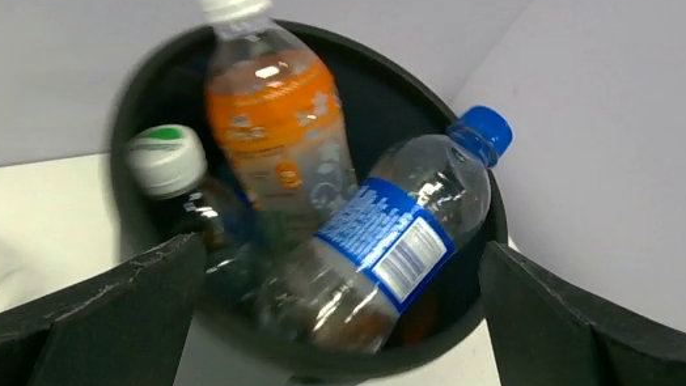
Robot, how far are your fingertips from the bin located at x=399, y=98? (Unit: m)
0.164m
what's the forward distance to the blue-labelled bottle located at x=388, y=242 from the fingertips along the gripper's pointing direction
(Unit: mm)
45mm
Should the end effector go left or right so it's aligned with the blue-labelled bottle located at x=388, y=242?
right
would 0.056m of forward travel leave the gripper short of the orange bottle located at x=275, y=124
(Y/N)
Y
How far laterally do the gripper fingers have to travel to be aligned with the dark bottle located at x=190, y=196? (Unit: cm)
7.2cm left
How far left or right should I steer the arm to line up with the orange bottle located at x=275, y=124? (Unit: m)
0.033m left
